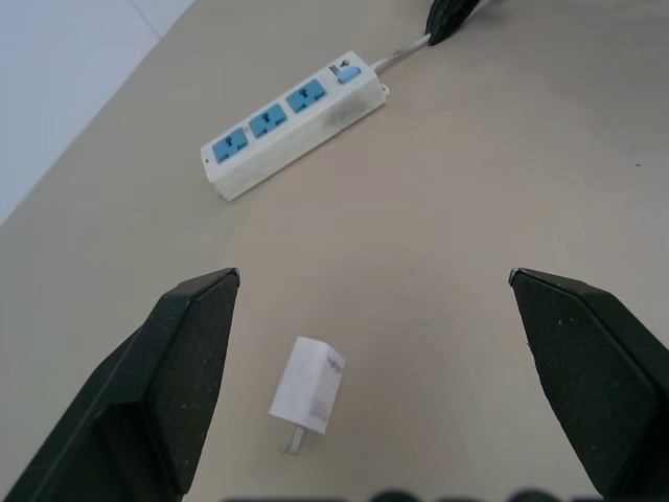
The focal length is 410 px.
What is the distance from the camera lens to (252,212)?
0.36 meters

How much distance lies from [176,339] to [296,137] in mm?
313

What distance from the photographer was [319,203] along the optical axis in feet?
1.11

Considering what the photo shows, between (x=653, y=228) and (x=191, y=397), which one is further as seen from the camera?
(x=653, y=228)

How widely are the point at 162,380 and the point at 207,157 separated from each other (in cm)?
34.7

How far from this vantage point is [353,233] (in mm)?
310

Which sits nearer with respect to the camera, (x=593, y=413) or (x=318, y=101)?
(x=593, y=413)

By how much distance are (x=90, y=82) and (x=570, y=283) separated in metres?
0.69

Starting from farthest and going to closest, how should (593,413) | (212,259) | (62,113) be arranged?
(62,113) > (212,259) > (593,413)

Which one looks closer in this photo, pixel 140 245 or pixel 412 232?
pixel 412 232

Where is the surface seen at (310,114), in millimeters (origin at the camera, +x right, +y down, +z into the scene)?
(-20, -118, 350)

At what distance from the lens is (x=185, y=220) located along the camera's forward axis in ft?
1.29

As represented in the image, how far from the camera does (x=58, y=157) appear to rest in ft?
1.88

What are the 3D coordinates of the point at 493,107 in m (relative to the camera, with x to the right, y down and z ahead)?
(0.125, -0.114, 0.319)

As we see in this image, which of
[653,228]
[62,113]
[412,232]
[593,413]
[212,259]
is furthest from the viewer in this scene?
[62,113]

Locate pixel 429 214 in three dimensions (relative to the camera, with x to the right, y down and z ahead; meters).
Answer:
(0.067, -0.027, 0.293)

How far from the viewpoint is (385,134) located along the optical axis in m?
0.35

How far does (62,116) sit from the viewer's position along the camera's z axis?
0.56 m

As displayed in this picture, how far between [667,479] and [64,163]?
66.9cm

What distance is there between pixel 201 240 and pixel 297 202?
96 millimetres

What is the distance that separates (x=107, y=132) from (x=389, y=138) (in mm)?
418

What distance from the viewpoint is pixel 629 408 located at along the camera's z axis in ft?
0.20

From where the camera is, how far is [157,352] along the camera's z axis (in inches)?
2.49
